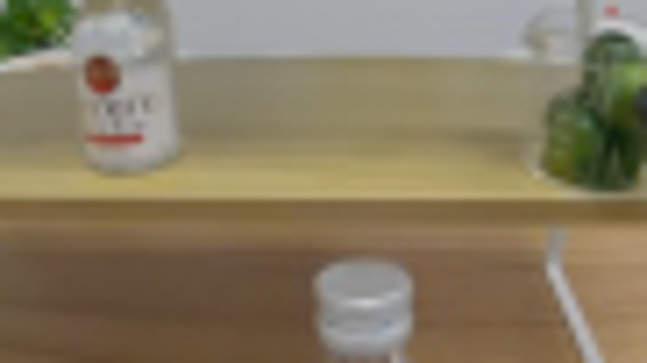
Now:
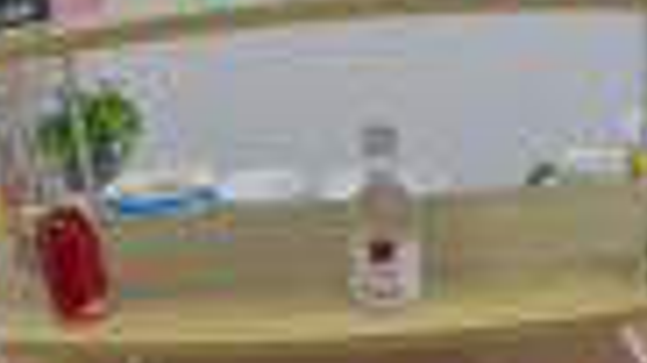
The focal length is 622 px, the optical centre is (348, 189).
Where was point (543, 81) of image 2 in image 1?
[522, 15]
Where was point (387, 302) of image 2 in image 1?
[120, 152]
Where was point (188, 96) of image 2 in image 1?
hidden
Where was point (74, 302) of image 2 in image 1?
out of view
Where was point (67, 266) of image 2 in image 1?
out of view
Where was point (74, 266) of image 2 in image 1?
out of view
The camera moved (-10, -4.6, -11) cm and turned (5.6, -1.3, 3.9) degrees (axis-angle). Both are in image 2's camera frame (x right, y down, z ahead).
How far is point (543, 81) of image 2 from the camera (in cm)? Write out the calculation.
In image 1: (522, 15)
Lens distortion: too large to triangulate
Depth: about 208.5 cm
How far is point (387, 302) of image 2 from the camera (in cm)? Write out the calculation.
In image 1: (120, 152)
Lens distortion: too large to triangulate
Depth: about 33.0 cm
